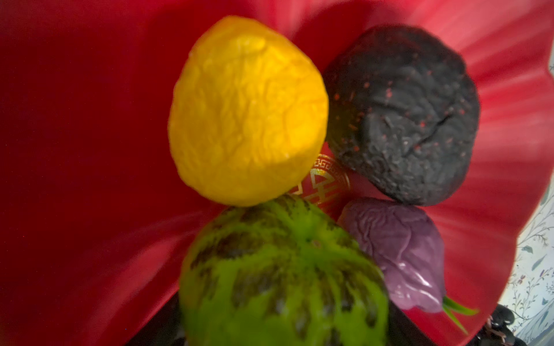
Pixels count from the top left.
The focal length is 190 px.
If I'm looking through this camera, how far away is the spot at <101, 159>? Give it in millimetres.
63 mm
how far between the spot at <353, 216> and the spot at <373, 290>
Give it in millimetres.
44 mm
Find the distance between the spot at <91, 178> and the camera. Give it in millimetres.
63 mm
Is the spot at <373, 126> more than 90 mm from where the picture was taken? (Y/N)
N
Q: distance between the spot at <101, 159> and the spot at <91, 178>? Give it in millimetres.
7 mm
Checking: how far is the spot at <353, 216> from my camera right now? Give it in millimetres.
102 mm
Camera-to-spot at <373, 290> range? Give it in millimetres.
61 mm
